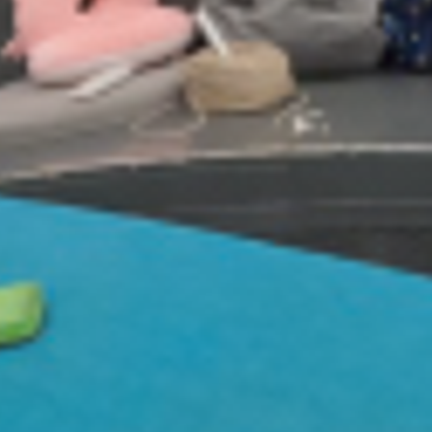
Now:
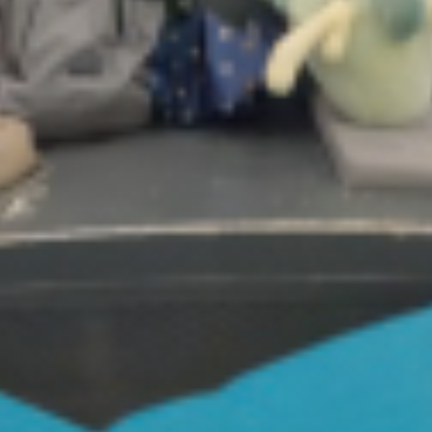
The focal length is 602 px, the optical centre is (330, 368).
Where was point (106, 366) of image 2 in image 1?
hidden
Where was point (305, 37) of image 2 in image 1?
out of view
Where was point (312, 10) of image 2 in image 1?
out of view
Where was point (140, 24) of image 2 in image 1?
out of view
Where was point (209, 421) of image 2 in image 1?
out of view
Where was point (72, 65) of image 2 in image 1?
out of view
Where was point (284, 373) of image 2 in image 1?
out of view
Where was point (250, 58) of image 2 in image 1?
out of view
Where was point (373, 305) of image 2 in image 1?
out of view
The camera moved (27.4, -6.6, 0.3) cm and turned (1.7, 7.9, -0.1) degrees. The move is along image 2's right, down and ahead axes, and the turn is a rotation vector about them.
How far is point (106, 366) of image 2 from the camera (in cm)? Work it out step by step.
Match in image 1: hidden, so can't triangulate
Estimated depth ≈ 70.5 cm
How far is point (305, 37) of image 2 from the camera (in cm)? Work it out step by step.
Match in image 1: out of view, so can't triangulate
Estimated depth ≈ 72.9 cm
